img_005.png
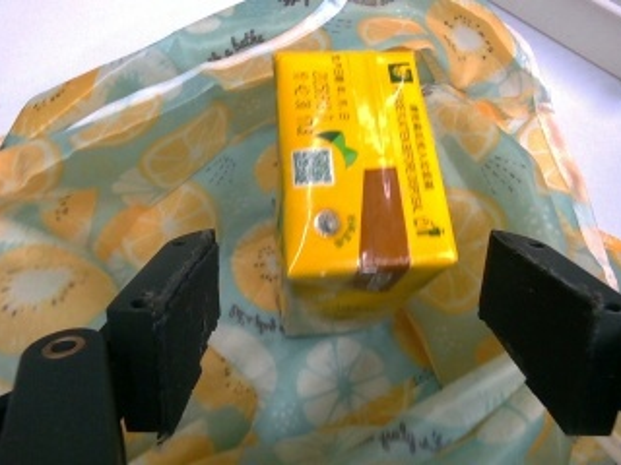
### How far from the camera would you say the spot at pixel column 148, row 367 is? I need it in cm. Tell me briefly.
Roughly 6.8 cm from the viewpoint.

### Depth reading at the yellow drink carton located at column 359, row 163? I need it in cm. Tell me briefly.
Approximately 10.3 cm.

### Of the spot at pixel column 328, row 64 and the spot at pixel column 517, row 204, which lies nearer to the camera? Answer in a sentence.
The closer one is the spot at pixel column 328, row 64.

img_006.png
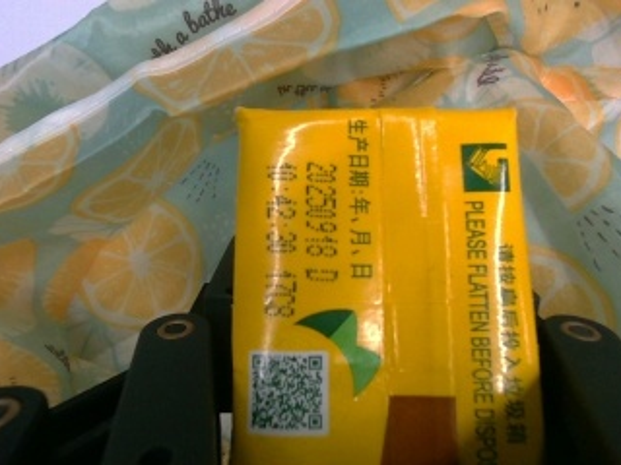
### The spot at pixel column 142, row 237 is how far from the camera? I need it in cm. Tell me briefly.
Approximately 16.2 cm.

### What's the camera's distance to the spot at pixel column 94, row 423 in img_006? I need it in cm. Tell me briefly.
Approximately 6.8 cm.

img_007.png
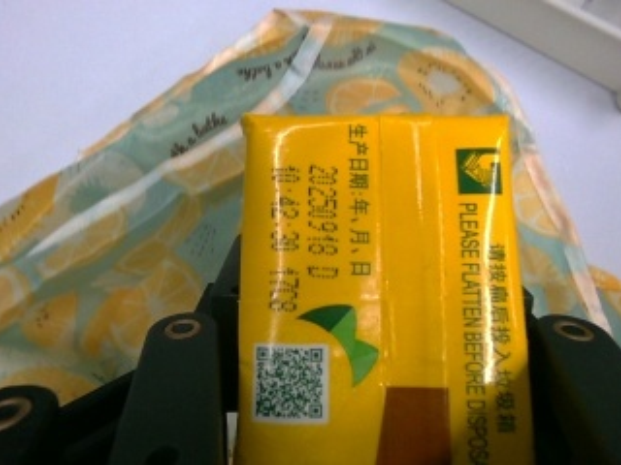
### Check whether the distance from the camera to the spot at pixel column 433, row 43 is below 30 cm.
Yep.

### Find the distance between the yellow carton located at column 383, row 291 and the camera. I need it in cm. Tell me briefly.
Close to 7.0 cm.

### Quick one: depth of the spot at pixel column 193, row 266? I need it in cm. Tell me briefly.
Depth: 20.7 cm.

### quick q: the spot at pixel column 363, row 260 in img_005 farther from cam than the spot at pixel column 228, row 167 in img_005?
Nope.

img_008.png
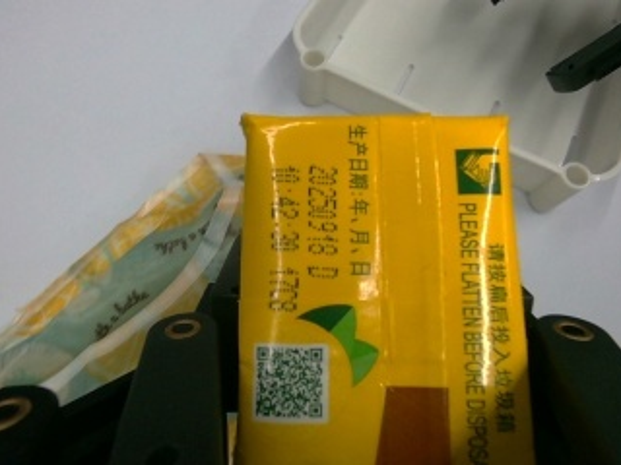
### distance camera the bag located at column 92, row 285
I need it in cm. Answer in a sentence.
It's roughly 17.0 cm from the lens.

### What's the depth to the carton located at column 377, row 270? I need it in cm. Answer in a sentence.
I'd say 7.0 cm.

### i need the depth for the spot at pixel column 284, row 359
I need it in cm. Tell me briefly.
Looks like 6.8 cm.

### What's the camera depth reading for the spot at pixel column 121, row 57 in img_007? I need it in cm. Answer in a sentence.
The depth is 24.2 cm.

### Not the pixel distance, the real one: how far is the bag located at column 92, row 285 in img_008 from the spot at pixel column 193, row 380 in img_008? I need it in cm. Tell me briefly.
About 13.1 cm apart.

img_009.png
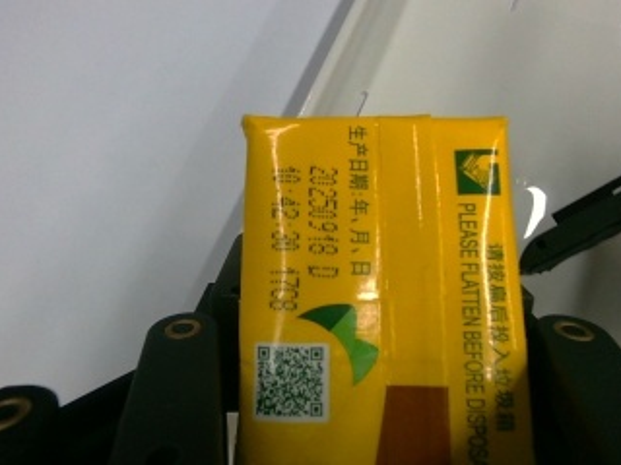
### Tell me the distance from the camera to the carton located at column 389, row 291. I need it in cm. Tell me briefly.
7.0 cm from the camera.

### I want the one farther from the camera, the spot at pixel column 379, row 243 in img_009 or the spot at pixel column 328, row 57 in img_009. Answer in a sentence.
The spot at pixel column 328, row 57 in img_009, it's more distant.

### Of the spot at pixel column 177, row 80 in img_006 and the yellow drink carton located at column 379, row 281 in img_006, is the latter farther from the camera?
Nope.

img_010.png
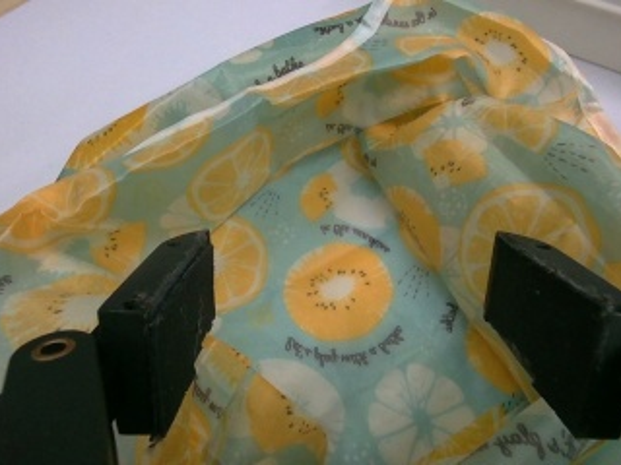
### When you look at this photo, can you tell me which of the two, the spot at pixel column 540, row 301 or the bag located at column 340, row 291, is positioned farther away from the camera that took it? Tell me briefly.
Probably the bag located at column 340, row 291.

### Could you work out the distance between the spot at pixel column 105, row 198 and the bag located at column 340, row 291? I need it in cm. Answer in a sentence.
It's about 10.3 cm.

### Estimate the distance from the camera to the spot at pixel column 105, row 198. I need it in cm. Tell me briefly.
15.0 cm, roughly.

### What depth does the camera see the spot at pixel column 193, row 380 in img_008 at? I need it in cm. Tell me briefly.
Estimated at 6.0 cm.

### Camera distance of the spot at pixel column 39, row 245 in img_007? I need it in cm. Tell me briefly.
Maybe 14.9 cm.

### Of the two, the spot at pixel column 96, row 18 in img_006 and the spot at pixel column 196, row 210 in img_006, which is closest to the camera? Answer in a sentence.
The spot at pixel column 96, row 18 in img_006 is closest.

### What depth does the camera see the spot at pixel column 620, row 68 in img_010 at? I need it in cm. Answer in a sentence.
The depth is 25.3 cm.

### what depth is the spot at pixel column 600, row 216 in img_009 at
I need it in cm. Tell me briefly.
Maybe 12.5 cm.

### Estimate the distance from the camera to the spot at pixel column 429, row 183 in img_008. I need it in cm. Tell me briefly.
Estimated at 7.2 cm.

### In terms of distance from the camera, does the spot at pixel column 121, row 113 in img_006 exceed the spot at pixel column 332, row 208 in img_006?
Yep.

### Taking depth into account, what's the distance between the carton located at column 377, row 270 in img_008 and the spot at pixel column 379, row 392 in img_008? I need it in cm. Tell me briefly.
1.9 cm or so.

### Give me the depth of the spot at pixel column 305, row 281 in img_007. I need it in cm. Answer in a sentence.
I'd say 7.1 cm.

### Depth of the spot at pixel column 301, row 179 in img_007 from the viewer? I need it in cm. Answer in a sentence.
It's 7.3 cm away.

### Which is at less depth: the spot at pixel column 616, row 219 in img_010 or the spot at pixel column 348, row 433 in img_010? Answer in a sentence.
The spot at pixel column 616, row 219 in img_010 is nearer.

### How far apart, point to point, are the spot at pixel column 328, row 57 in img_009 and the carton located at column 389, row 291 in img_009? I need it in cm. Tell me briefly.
Straight line: 17.7 cm.

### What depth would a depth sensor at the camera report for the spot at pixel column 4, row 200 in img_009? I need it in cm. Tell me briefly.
Estimated at 19.5 cm.

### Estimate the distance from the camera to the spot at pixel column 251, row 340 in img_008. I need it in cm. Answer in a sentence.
Its depth is about 6.9 cm.

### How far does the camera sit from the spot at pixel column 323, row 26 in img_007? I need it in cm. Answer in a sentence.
The depth is 16.5 cm.

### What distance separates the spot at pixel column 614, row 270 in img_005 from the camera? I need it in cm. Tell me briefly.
About 19.0 cm from the camera.

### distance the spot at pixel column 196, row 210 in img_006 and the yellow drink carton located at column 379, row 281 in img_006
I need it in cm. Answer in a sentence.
The distance is about 11.0 cm.

